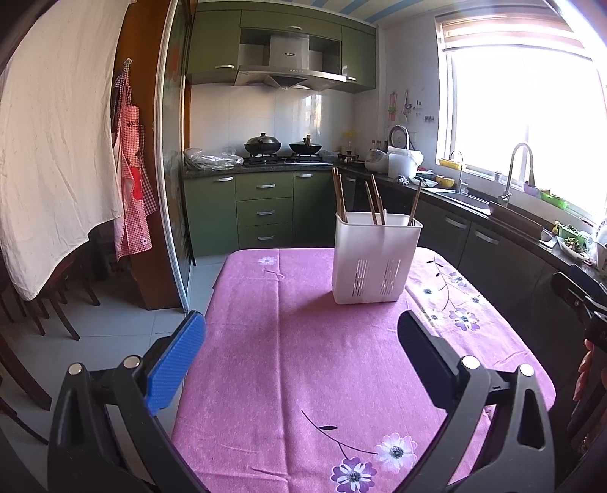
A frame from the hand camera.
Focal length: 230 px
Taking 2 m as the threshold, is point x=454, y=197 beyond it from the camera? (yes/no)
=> no
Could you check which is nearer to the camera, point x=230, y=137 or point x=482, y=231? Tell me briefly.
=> I'd say point x=482, y=231.
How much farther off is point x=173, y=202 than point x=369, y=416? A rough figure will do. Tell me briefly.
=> by 1.11 m
